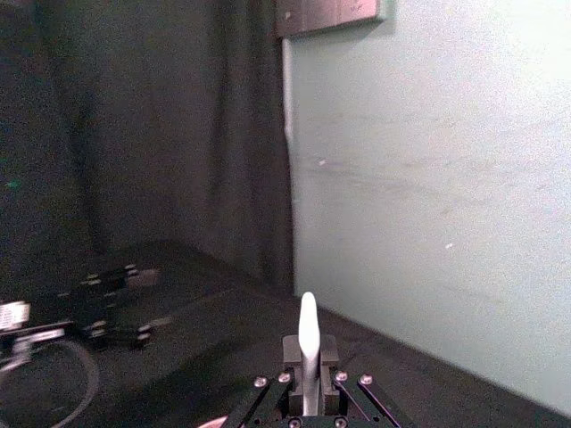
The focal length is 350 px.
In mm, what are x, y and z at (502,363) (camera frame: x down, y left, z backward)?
(294, -429, -686)

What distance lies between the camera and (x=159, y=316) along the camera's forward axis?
0.554 meters

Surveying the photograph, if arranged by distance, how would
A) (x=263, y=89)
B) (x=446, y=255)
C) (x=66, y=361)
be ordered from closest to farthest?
(x=66, y=361), (x=446, y=255), (x=263, y=89)

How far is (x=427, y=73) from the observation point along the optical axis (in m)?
0.654

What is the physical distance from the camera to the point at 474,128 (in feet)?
2.043

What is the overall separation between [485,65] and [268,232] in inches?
23.64

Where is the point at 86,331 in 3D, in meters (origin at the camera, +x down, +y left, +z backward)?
(0.113, 0.191, -0.337)

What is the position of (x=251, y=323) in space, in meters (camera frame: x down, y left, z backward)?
(0.163, 0.051, -0.527)

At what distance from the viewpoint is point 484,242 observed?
656 mm

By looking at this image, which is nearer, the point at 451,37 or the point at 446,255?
the point at 451,37

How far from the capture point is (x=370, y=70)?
72.6cm

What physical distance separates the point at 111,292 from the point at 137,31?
56.4 cm

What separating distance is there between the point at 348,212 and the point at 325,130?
0.204 metres

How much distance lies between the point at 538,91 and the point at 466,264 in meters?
0.327

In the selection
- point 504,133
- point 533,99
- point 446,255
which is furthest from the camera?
point 446,255

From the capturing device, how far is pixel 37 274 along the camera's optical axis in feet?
2.320

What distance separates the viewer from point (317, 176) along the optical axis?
34.97 inches

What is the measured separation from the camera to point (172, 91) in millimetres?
778

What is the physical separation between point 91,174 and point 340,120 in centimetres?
55.5

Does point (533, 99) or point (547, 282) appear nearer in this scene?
point (533, 99)

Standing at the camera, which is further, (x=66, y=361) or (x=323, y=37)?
(x=323, y=37)

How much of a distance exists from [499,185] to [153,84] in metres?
0.715

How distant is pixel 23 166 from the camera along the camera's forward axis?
0.655 metres
